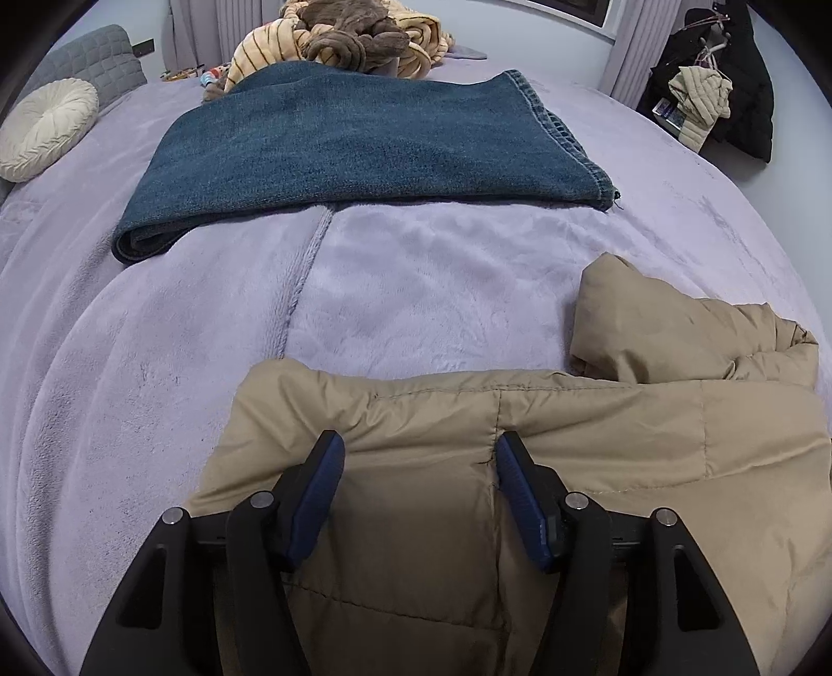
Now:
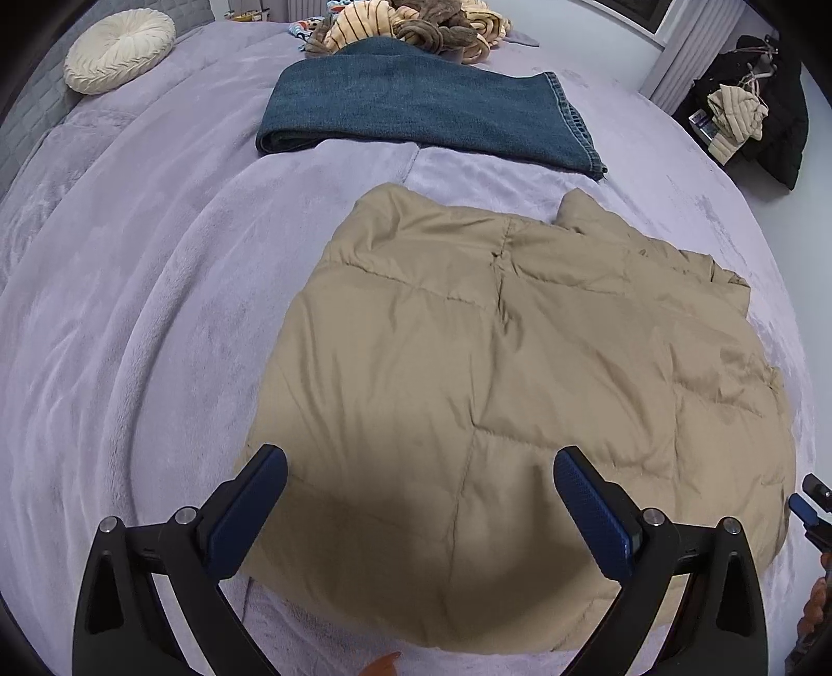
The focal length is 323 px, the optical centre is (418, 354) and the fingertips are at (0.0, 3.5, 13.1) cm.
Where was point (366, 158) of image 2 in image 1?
[242, 255]
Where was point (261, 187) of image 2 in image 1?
[102, 339]
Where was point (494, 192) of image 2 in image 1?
[463, 277]
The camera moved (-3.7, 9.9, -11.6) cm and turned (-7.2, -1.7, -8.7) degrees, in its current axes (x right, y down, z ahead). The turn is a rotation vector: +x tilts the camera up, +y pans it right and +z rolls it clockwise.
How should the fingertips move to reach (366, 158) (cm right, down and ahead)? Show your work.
Same point in image 1: (242, 255)
Lens distortion: too large to triangulate
Depth by eye ≈ 26.7 cm
Right of the camera ≈ -5.0 cm
Down from the camera ≈ -18.9 cm
From the fingertips = (right, down, depth) − fingertips = (-5.0, -18.9, 26.7) − (0.0, 3.5, 13.1) = (-5.0, -22.4, 13.6) cm
Between the fingers? no
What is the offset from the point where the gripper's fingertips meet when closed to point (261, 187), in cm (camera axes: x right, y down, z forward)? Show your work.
Same point in image 1: (102, 339)
Lens distortion: too large to triangulate
Depth by eye ≈ 23.3 cm
Right of the camera ≈ -14.0 cm
Down from the camera ≈ -14.8 cm
From the fingertips = (right, down, depth) − fingertips = (-14.0, -14.8, 23.3) − (0.0, 3.5, 13.1) = (-14.0, -18.3, 10.2) cm
Between the fingers? no
